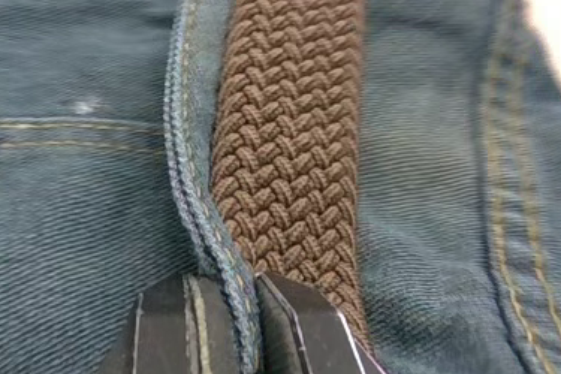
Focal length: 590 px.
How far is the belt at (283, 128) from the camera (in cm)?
11.2
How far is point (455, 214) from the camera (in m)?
0.121
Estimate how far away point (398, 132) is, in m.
0.133
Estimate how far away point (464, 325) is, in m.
0.101
